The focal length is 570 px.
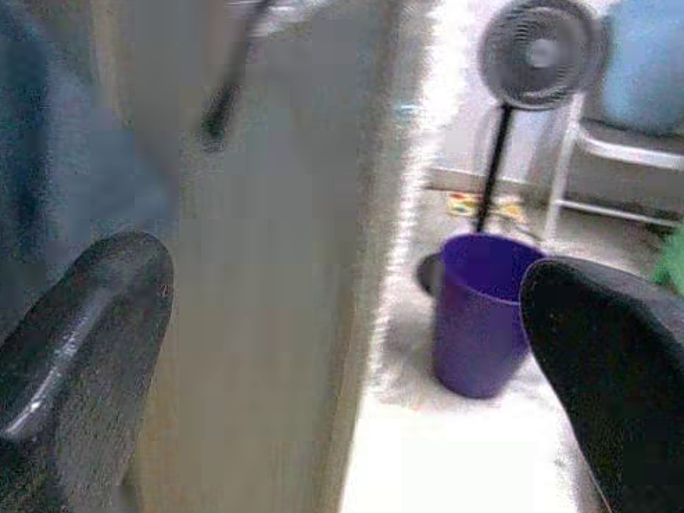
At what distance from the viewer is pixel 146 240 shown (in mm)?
92

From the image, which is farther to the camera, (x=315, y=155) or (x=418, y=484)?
(x=418, y=484)

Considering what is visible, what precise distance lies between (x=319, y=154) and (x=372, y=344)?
121 mm

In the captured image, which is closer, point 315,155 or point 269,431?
point 315,155

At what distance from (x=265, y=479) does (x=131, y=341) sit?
0.374 meters

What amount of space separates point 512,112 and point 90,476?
1374 millimetres

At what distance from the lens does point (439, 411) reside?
3.789ft

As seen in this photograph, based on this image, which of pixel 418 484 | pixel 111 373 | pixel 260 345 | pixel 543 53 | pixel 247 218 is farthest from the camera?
pixel 543 53

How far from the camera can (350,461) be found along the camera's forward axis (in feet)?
1.281

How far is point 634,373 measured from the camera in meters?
0.073

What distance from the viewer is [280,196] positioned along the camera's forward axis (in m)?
0.295

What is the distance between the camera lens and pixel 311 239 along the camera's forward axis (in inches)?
12.01

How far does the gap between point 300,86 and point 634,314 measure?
21.4 cm

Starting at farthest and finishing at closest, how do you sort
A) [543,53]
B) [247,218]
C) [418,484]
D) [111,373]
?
[543,53] > [418,484] > [247,218] > [111,373]

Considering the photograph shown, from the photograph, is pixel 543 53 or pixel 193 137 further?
pixel 543 53

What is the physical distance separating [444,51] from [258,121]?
94 millimetres

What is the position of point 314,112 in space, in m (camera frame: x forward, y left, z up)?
(0.266, 0.014, 0.069)

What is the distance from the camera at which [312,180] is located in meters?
0.286

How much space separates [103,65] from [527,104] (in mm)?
1102

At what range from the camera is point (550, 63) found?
3.883 feet

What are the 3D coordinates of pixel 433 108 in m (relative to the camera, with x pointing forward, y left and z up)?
(0.260, -0.042, 0.069)

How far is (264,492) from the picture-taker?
42.7 centimetres

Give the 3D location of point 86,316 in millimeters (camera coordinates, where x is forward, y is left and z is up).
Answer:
(67, 31, -7)
